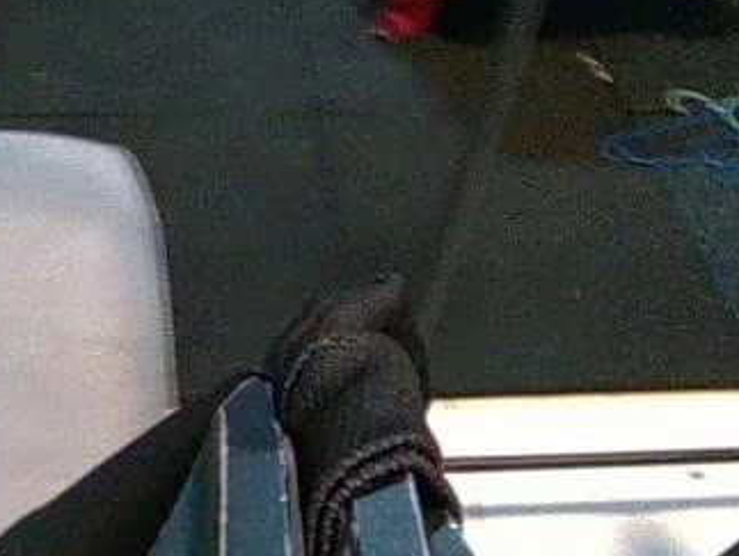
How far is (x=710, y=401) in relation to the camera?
1.09 m

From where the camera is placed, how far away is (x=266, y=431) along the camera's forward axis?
0.08m

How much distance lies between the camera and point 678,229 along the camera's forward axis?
1.25m

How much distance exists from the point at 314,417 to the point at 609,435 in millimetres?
1004

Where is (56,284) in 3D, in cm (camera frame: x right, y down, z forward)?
(-20.3, 0.4, 58.5)

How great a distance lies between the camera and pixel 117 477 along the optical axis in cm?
10.0

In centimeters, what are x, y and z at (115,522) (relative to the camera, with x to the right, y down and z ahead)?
(-2.7, 2.6, 9.7)

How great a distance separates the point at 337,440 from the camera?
82mm

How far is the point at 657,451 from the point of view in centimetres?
102.1

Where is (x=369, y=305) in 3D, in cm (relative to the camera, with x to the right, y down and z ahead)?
(0.0, 0.3, 10.1)

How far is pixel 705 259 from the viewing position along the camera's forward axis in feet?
4.02

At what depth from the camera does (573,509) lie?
955mm

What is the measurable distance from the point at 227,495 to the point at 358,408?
0.02 meters

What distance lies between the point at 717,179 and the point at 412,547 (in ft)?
4.39

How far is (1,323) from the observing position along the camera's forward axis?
21.87 inches
